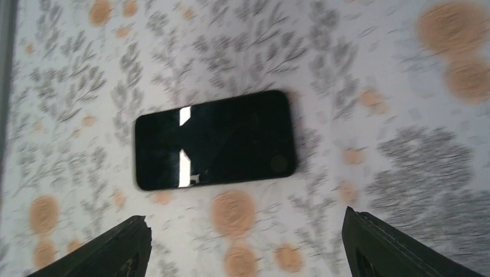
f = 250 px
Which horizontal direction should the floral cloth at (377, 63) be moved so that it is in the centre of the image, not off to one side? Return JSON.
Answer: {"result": "left"}
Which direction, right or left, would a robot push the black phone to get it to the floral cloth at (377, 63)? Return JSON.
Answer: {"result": "right"}
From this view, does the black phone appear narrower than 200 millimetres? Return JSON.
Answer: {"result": true}
